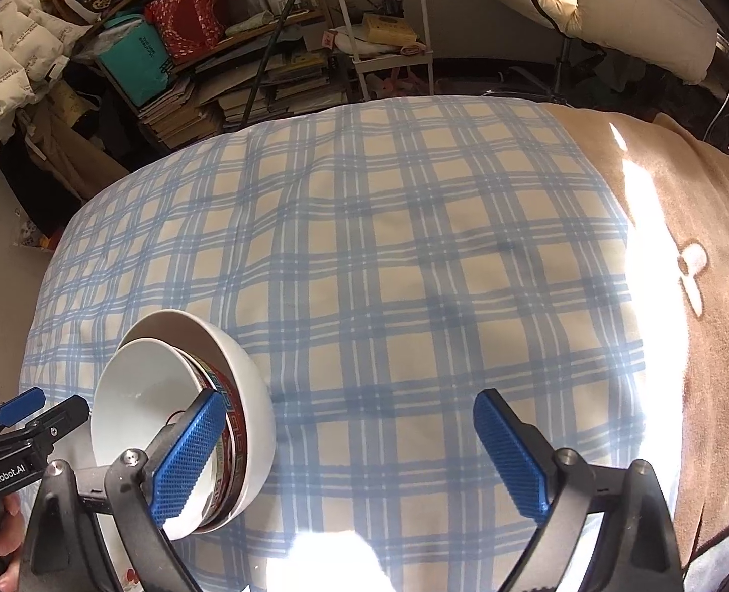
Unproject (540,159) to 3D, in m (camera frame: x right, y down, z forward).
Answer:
(0.155, -0.120, 0.222)

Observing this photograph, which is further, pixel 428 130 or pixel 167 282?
pixel 428 130

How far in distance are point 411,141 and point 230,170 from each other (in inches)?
7.29

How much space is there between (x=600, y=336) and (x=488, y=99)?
0.916 ft

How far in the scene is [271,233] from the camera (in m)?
0.232

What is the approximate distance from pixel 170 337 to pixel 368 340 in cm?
12.1

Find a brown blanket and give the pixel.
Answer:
(693, 272)

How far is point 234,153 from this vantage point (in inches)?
11.75

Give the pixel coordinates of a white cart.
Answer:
(380,31)

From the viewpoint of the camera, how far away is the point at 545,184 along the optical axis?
20.8 cm

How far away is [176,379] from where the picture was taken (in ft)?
0.493

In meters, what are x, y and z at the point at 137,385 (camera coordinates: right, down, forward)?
(-0.139, 0.054, 0.147)

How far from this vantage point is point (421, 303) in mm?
192

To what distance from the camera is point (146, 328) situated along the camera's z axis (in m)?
0.156

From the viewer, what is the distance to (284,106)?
32.54 inches

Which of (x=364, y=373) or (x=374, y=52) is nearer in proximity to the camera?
(x=364, y=373)

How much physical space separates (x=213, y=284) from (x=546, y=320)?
0.791ft

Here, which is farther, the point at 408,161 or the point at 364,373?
the point at 408,161

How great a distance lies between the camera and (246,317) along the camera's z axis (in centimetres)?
20.5
